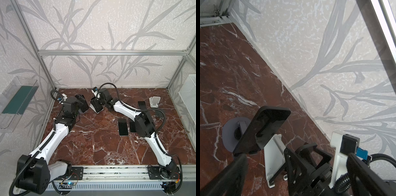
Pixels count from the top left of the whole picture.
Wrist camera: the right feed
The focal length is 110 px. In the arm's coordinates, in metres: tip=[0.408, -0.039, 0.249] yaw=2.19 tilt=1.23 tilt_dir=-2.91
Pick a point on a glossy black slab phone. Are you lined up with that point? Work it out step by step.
Glossy black slab phone: at (262, 126)
Where the gripper would land if lowered vertically: (211, 171)
Offset right in the picture ≈ 0.031 m
Offset up in the picture ≈ 0.065 m
Picture right, in the arm's axes = (cos(yaw), sin(yaw)) = (cos(2.19), sin(2.19)) = (-0.580, 0.814)
Picture up, in the arm's axes = (-sin(yaw), cos(yaw)) = (-0.814, -0.580)
Move = offset right · picture right + offset up · picture up = 0.031 · (-0.580, 0.814) + 0.065 · (-0.814, -0.580) = (-0.071, -0.012) m
Goal = tip + move = (0.408, -0.039) + (-0.071, -0.012) = (0.337, -0.051) m
Distance to move = √((-0.071)² + (-0.012)²) = 0.072 m
Lined up (within 0.02 m)? 0.072 ≥ 0.02, so no
